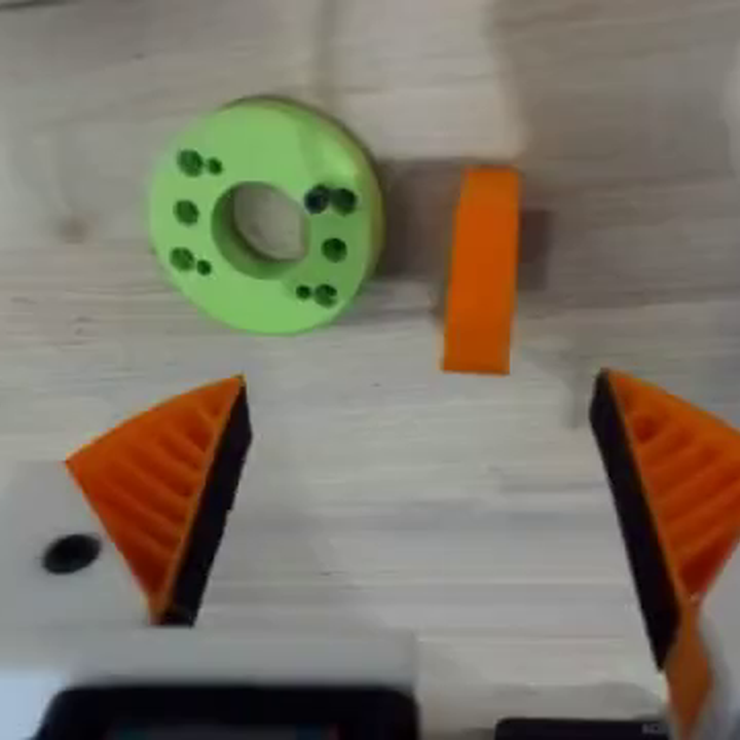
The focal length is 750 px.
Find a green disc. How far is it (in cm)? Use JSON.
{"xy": [264, 142], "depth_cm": 26.6}
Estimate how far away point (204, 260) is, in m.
0.294
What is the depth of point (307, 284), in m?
0.289
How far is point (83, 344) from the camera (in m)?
0.339
